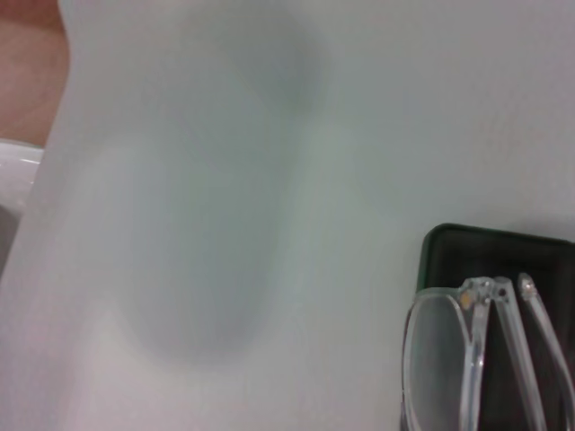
### Guess how far pixel (305, 64) is from the lens. (in cm) Use a full sentence.
The range from the camera to pixel (305, 64) is 27.2 centimetres.

### Length of the straight line joining pixel (77, 352) and pixel (215, 256) (cm)? Use a full sentence.
The estimated distance from pixel (215, 256) to pixel (77, 352) is 7.5 centimetres.

### How far does the case at (449, 255) sit from pixel (74, 169) (cm)? Use a full sentence. If something is missing from the image, reply "can't see it".
The distance of pixel (74, 169) from the case at (449, 255) is about 18.1 centimetres.

